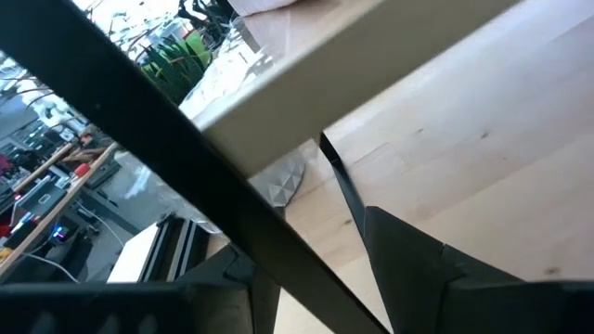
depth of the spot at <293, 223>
~0.260m
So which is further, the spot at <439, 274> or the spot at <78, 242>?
The spot at <78, 242>
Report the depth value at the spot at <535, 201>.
~0.155m
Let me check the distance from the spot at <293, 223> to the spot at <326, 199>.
~0.035m
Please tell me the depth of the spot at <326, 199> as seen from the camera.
~0.256m
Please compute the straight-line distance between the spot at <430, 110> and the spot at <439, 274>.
~0.224m
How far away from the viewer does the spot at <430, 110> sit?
~0.256m
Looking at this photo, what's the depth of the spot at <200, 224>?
~0.283m
